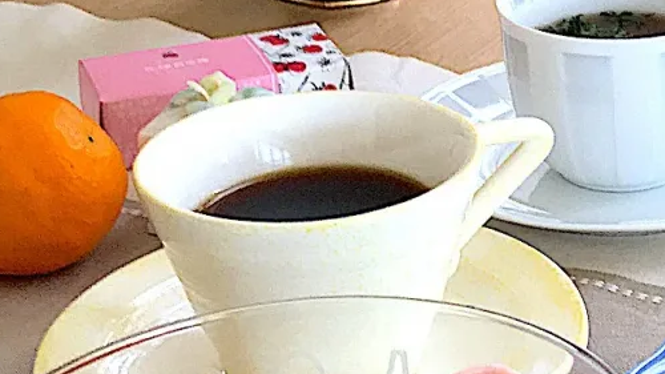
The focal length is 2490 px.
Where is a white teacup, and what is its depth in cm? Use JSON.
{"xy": [326, 245], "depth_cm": 67.2}
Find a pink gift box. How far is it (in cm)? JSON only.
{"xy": [229, 56], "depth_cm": 86.8}
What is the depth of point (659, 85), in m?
0.797
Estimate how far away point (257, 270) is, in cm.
67.5
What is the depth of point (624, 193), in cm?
81.6
